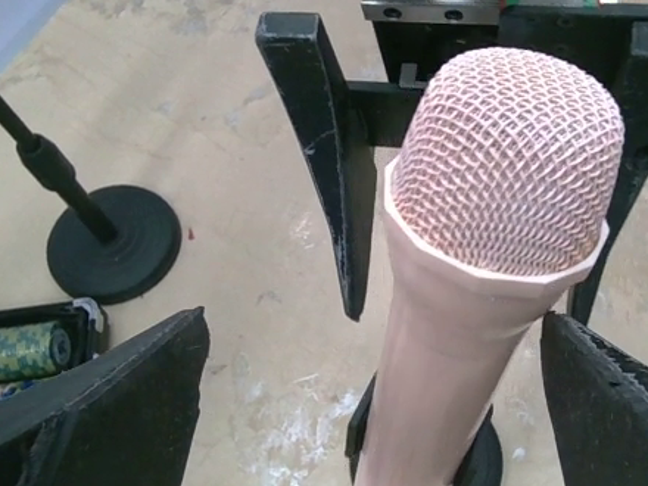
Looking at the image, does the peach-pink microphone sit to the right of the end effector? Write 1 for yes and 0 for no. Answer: 1
